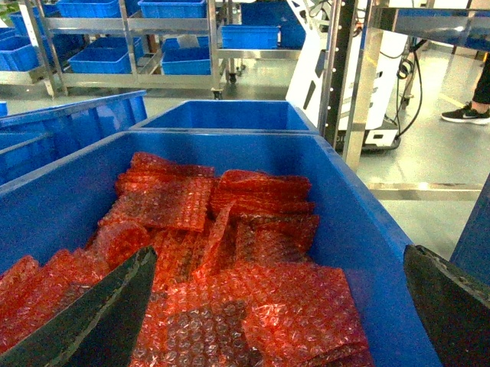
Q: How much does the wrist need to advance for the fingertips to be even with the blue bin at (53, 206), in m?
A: about 0.208 m
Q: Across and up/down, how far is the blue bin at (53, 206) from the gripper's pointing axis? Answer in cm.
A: 23.3 cm left; 12.1 cm down
